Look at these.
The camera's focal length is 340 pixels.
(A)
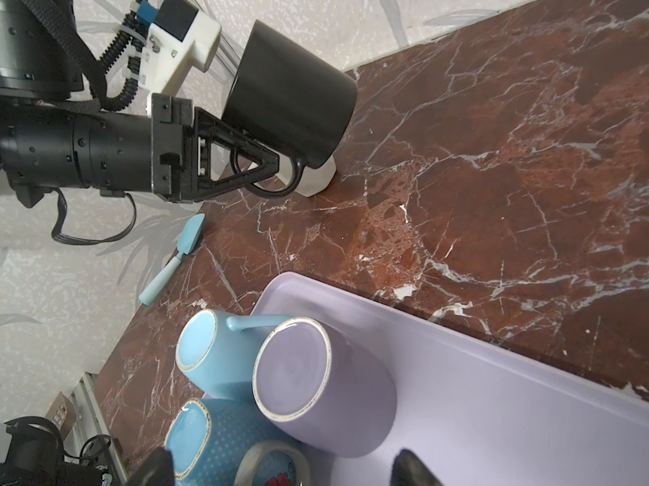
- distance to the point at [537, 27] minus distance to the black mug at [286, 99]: 15.6 cm
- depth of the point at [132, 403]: 49.3 cm
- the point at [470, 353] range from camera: 26.9 cm
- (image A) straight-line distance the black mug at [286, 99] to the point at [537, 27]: 32.2 cm
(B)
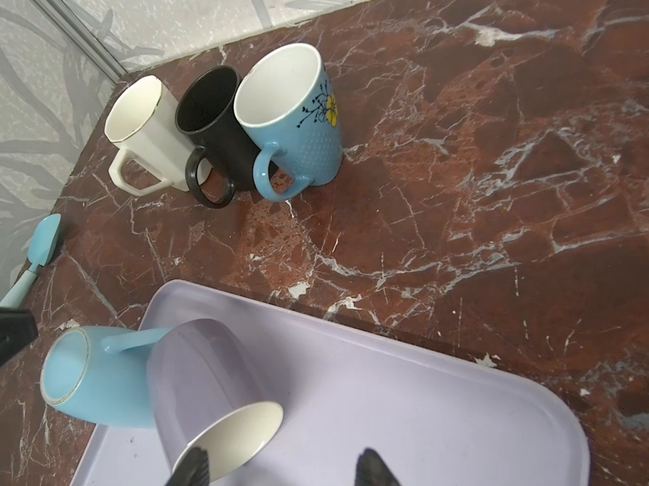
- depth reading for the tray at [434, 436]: 23.4 cm
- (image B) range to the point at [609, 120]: 29.4 cm
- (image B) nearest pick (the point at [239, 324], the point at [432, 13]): the point at [239, 324]
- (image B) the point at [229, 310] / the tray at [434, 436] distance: 20.7 cm
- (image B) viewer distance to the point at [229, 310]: 33.5 cm
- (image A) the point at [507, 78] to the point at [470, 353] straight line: 29.3 cm
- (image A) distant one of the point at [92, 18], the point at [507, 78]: the point at [92, 18]
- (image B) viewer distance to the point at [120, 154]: 35.3 cm
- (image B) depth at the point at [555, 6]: 35.8 cm
